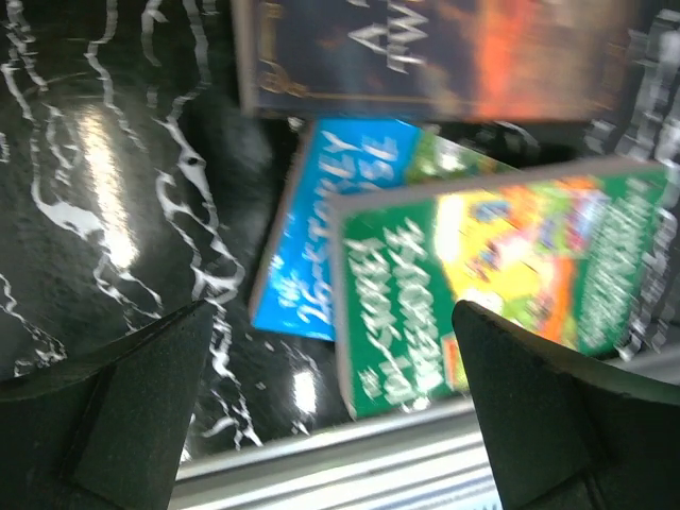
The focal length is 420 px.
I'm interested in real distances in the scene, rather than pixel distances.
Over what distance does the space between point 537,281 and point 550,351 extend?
16.0 centimetres

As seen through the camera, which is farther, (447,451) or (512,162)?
(447,451)

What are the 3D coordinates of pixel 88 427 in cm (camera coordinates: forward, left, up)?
(7.7, 4.8, -3.2)

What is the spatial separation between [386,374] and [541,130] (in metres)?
0.18

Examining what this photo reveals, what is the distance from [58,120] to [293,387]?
20.1 centimetres

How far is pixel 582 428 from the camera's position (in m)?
0.07

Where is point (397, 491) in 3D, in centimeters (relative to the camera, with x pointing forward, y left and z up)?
(35.2, -4.8, -19.9)

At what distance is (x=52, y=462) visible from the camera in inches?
2.65

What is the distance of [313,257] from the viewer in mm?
222

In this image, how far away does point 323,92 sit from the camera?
174 millimetres

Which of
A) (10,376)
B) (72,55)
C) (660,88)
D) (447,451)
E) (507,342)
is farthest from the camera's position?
(447,451)

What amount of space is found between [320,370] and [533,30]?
23.2 cm

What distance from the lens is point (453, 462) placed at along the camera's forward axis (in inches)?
14.16

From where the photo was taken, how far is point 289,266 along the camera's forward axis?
0.722 feet

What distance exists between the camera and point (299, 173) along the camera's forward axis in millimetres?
206

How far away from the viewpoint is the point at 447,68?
193 millimetres

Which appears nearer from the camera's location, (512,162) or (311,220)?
(311,220)
